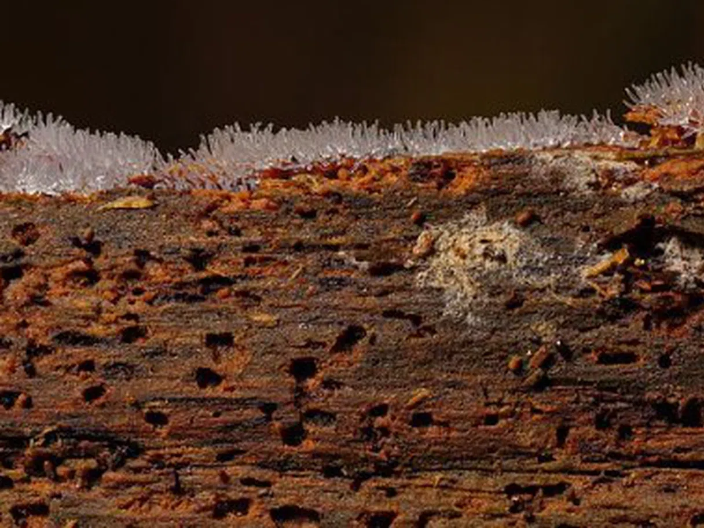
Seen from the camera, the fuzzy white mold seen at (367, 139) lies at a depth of 10 centimeters.
